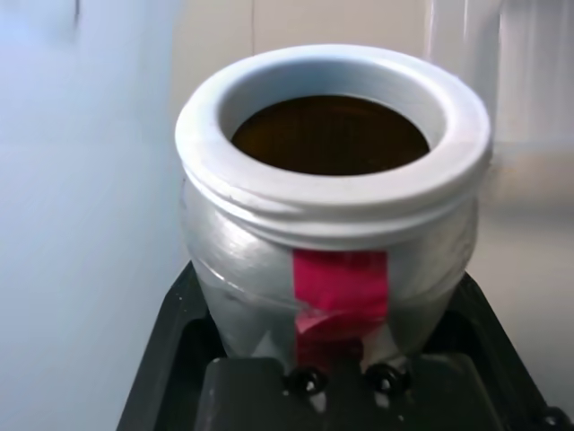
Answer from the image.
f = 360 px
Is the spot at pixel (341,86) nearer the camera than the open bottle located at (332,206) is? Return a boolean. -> False
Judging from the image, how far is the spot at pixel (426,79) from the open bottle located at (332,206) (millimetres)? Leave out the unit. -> 38
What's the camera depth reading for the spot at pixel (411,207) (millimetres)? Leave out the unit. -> 52
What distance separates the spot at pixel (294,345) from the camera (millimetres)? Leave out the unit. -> 68
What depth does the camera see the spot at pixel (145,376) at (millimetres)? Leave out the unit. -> 69
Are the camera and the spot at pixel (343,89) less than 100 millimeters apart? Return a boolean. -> True
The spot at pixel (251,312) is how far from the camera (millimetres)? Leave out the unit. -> 67
